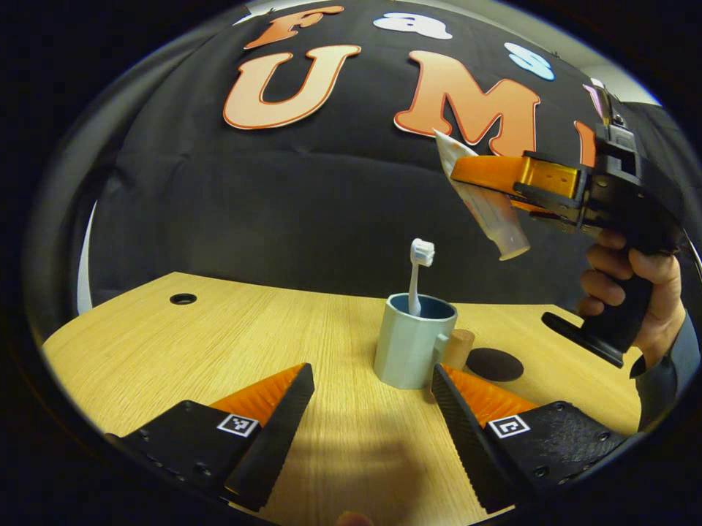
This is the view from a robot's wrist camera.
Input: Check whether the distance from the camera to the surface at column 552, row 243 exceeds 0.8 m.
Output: no
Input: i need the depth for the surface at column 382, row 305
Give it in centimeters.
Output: 47.8 cm
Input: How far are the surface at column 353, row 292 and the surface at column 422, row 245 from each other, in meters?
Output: 0.354 m
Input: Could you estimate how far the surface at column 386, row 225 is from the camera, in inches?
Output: 18.3 in
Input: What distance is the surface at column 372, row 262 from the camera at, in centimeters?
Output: 49.0 cm
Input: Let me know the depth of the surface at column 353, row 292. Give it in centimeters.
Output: 51.3 cm
